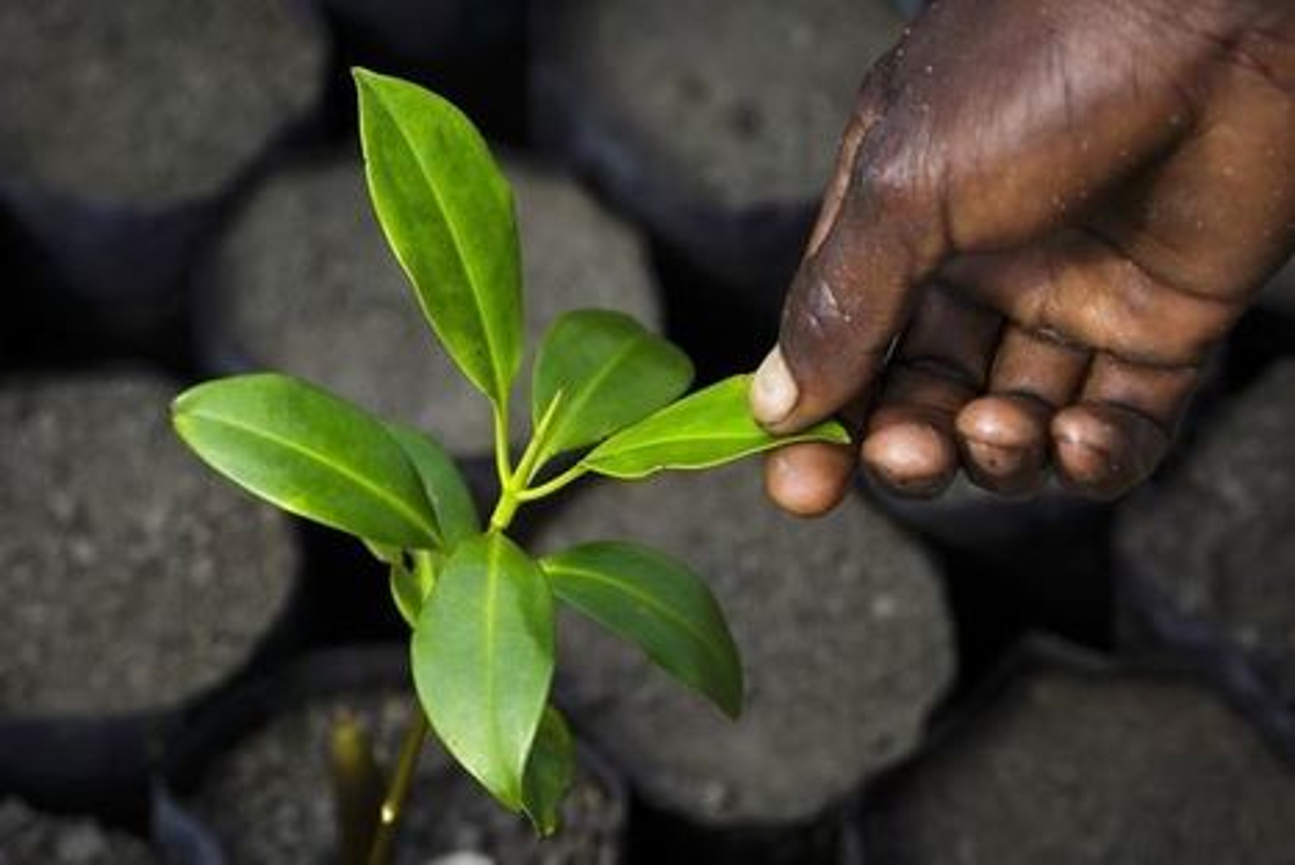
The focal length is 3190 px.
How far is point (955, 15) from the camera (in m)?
0.62
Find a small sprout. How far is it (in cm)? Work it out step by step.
Position in the image: (433, 503)
Edges: (361, 70), (555, 824)
Size in pixels = √((555 - 361)² + (824 - 70)²) = 779 px
Actual size ≈ 14.1 cm
Depth = focal length · actual size / size in pixels = 3190 · 14.1 / 779 = 57.7 cm
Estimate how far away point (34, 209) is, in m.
0.83
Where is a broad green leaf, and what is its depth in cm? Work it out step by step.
Position in the image: (447, 223)
Edges: (392, 79), (506, 400)
Size in pixels = √((506 - 392)² + (400 - 79)²) = 341 px
Actual size ≈ 6.2 cm
Depth = focal length · actual size / size in pixels = 3190 · 6.2 / 341 = 58.0 cm
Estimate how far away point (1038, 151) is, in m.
0.60
